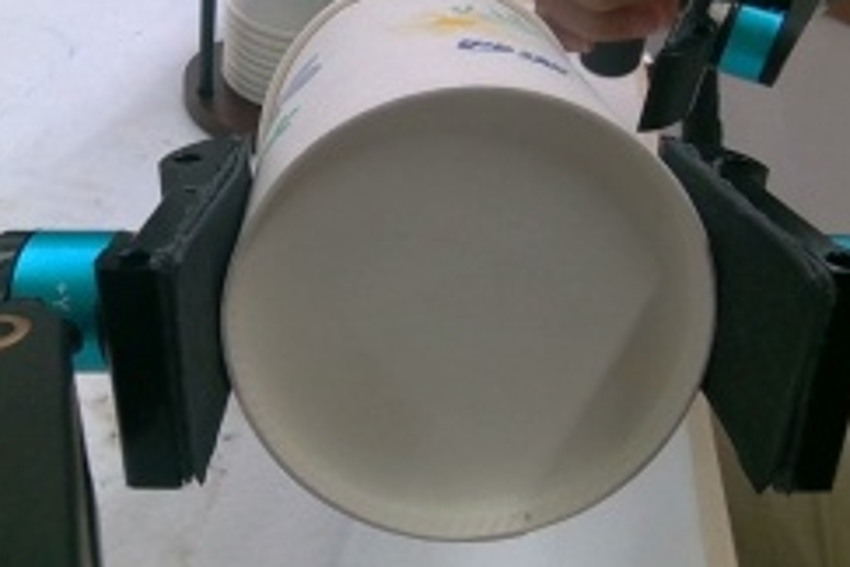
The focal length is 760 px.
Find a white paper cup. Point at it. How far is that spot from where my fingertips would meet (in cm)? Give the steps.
Where the fingertips would meet: pixel (449, 235), depth ~ 11.4 cm
White paper cup: pixel (470, 285), depth ~ 8.4 cm
Forward = object depth - fingertip depth = 8.4 - 11.4 = -3.0 cm
Right of the fingertips ~ 0.0 cm
Down from the fingertips ~ 0.4 cm
Distance = sqrt(forward**2 + right**2 + down**2) = sqrt((-3.0)**2 + 0.0**2 + 0.4**2) = 3.0 cm
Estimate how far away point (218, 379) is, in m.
0.09
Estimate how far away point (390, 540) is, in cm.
21.0
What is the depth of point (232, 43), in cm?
35.6
